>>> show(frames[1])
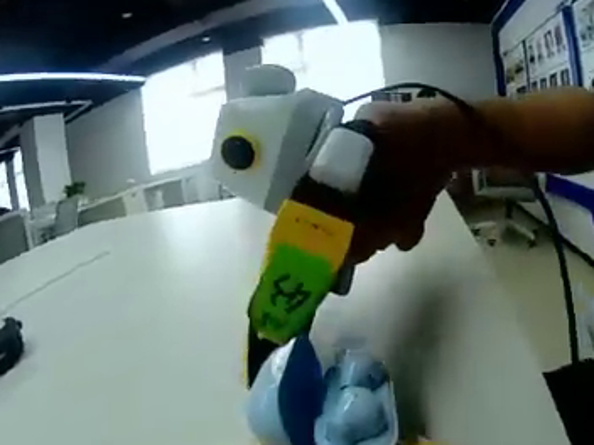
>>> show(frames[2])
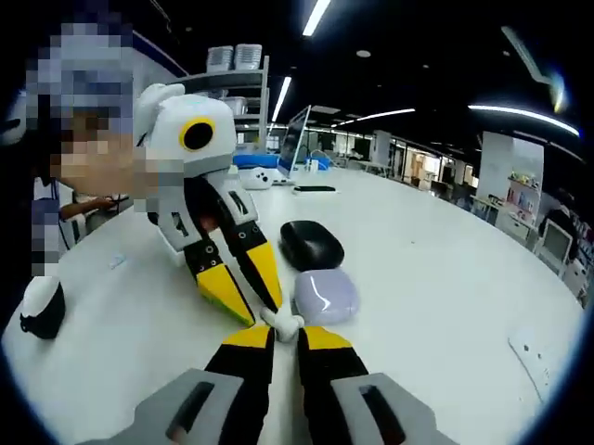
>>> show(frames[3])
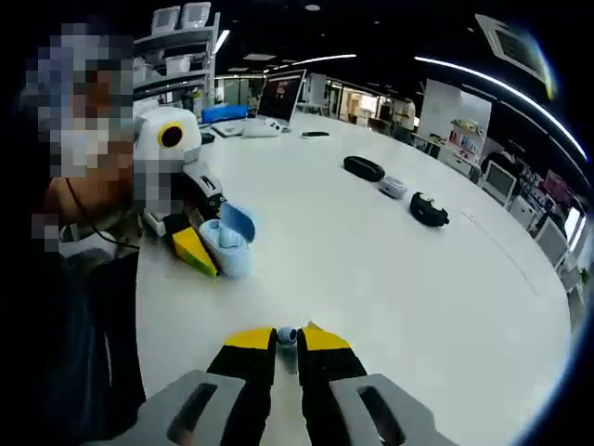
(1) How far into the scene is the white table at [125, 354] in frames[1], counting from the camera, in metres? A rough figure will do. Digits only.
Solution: 0.2
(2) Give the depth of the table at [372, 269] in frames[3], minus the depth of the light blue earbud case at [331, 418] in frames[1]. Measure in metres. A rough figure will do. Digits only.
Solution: 0.1
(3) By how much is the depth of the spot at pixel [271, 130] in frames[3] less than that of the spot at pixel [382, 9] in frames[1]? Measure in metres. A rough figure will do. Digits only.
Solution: 3.6
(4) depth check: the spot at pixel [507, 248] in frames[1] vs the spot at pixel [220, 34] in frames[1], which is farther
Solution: spot at pixel [220, 34] in frames[1]
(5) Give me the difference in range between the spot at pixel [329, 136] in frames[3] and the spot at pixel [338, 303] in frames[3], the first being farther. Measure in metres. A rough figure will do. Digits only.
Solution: 0.5
